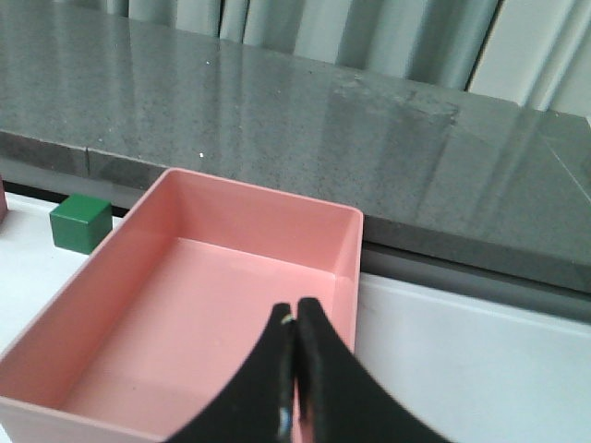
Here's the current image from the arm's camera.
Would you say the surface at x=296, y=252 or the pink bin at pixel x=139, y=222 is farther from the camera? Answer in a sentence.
Between the surface at x=296, y=252 and the pink bin at pixel x=139, y=222, the object deeper in the scene is the surface at x=296, y=252.
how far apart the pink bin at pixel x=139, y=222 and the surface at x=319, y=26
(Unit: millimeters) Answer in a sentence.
Taking depth into account, the pink bin at pixel x=139, y=222 and the surface at x=319, y=26 are 773mm apart.
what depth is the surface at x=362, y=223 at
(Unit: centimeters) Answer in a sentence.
Seen from the camera, the surface at x=362, y=223 lies at a depth of 52.0cm.
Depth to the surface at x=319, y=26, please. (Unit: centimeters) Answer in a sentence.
From where the picture was taken, the surface at x=319, y=26 is about 106.6cm away.
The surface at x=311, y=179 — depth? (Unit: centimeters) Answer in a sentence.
Relative to the camera, the surface at x=311, y=179 sits at a depth of 59.5cm.
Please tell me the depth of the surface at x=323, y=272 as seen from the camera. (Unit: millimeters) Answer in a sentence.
Measured from the camera, the surface at x=323, y=272 is 581mm away.
